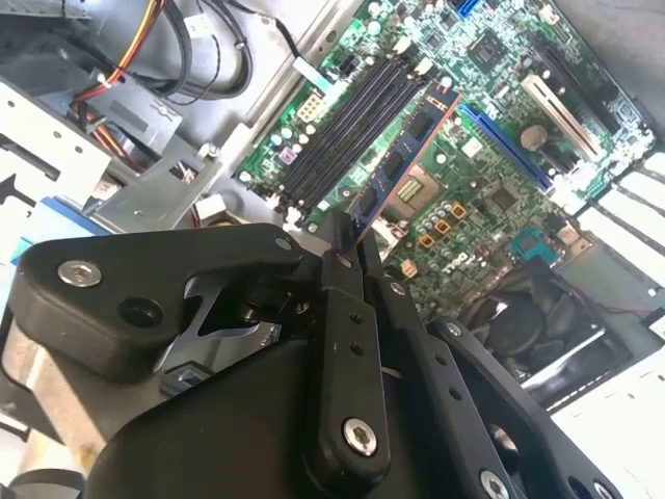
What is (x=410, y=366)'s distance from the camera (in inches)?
3.50

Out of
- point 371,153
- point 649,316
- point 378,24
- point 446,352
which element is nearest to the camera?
point 446,352

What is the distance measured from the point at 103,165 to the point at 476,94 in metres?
0.258

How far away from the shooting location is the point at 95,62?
0.261 m

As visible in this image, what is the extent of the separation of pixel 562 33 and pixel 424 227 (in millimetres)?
172

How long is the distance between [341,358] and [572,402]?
0.769 ft

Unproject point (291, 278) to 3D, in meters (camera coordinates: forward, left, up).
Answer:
(0.108, 0.011, -0.008)

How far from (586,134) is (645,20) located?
94mm

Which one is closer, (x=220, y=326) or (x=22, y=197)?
(x=220, y=326)

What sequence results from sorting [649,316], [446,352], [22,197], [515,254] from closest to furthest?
1. [446,352]
2. [22,197]
3. [649,316]
4. [515,254]

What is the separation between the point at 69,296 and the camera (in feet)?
0.211

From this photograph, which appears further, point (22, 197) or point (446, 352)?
point (22, 197)

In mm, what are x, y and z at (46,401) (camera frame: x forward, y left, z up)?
(66, 46, -25)

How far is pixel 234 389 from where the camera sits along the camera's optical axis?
2.72 inches

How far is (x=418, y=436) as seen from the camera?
0.076m

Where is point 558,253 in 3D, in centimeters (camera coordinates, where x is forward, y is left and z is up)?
(33.8, -18.8, -0.3)

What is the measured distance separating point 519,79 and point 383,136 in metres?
0.107

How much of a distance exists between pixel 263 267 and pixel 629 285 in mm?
282

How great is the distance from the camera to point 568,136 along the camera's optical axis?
31.8cm

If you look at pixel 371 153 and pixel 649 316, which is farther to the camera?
pixel 371 153

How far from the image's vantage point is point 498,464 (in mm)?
68

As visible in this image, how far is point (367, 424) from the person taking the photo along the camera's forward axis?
0.065 metres

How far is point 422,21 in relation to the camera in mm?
285
